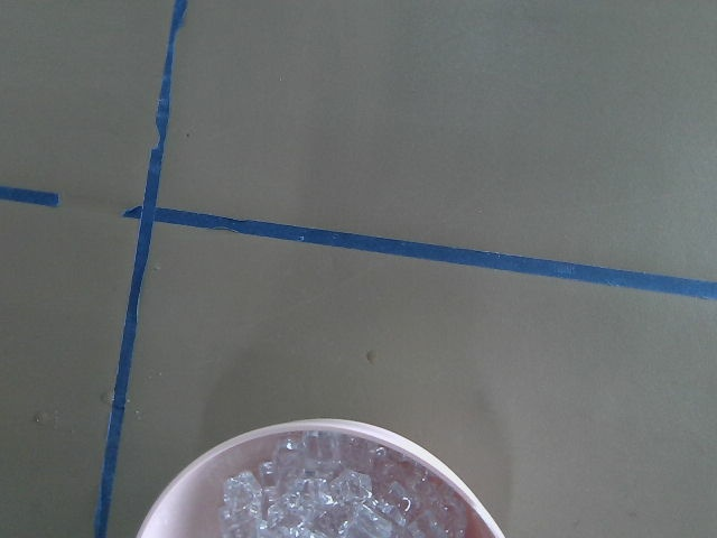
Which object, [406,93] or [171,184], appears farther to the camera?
[171,184]

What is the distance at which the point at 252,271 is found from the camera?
0.352 m

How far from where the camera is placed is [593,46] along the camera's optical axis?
0.320m

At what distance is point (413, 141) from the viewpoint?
0.336 metres

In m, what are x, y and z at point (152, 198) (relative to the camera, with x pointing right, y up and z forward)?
(-0.146, 0.048, 0.365)

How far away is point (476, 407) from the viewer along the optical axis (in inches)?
12.85

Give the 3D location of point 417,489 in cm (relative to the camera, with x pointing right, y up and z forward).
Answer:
(3.2, -12.4, 28.9)

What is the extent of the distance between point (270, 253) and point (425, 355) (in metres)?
0.123

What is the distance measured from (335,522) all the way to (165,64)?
322 millimetres

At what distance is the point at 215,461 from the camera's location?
0.265m

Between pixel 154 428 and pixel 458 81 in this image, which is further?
pixel 154 428

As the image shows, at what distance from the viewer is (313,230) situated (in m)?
0.346

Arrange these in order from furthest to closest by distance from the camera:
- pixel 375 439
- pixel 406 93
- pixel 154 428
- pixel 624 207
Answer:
1. pixel 154 428
2. pixel 406 93
3. pixel 624 207
4. pixel 375 439

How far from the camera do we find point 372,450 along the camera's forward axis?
294mm

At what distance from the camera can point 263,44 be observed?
13.94 inches

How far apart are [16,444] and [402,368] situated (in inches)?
11.44

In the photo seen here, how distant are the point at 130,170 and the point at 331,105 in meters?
0.151

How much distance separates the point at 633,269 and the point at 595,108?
0.334ft

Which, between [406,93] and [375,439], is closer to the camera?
[375,439]

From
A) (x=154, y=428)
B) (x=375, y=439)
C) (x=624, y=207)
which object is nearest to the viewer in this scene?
(x=375, y=439)

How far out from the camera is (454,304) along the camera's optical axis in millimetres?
330

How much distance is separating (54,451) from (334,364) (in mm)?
218

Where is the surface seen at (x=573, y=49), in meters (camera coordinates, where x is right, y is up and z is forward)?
(0.133, 0.135, 0.322)
